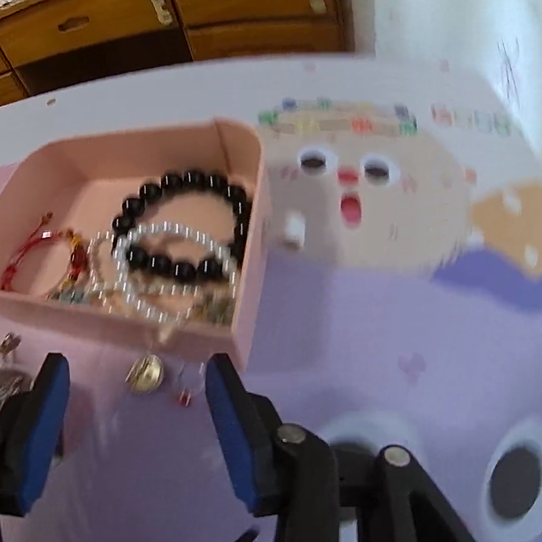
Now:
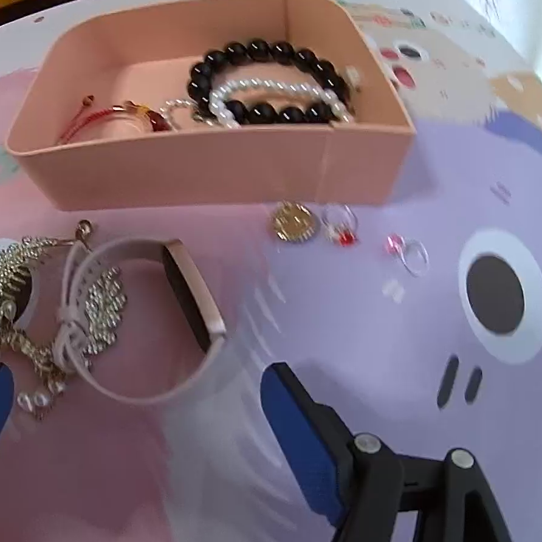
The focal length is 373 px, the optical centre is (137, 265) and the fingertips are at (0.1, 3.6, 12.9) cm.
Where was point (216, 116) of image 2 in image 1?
[116, 265]
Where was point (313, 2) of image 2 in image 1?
[243, 136]
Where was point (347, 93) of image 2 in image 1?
[245, 246]
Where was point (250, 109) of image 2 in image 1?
[151, 256]
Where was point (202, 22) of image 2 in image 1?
[150, 148]
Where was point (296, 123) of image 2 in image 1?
[178, 283]
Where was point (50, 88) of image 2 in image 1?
[5, 216]
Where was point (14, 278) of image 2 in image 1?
out of view
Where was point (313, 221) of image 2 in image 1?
[161, 379]
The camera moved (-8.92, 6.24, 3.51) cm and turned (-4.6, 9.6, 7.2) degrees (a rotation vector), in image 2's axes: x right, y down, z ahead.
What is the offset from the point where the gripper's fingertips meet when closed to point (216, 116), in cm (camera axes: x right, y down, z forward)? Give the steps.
Match in image 1: (116, 265)
Lens distortion: large, but it has little effect on this depth
Corrected for the turn = (116, 265) rotated by (4.6, -9.6, -7.2) degrees = (50, 241)
Parallax in x = 50 - 216 = -166 px
Pixels from centre = 50 - 137 = -87 px
Depth = (focal length · move right - pixels from centre · move ahead) / parallax = (373 · (-8.92) - (-87) · 3.51) / (-166) = (-3327.16 - (-305.37)) / (-166) = -3021.79 / (-166) = 18.2 cm
Right of the camera ≈ 4.1 cm
Down from the camera ≈ -7.8 cm
From the fingertips = (right, down, depth) - fingertips = (4.1, -7.8, 18.2) - (0.1, 3.6, 12.9) = (4.0, -11.4, 5.3) cm
If I closed now, would that point be between the fingertips? no
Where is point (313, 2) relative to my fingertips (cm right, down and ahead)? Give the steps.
Match in image 1: (243, 136)
Lens distortion: too large to triangulate
Depth ≈ 16.3 cm
Right of the camera ≈ 10.6 cm
Down from the camera ≈ -15.8 cm
From the fingertips = (right, down, depth) - fingertips = (10.6, -15.8, 16.3) - (0.1, 3.6, 12.9) = (10.5, -19.4, 3.4) cm
If I closed now, would that point be between the fingertips? no
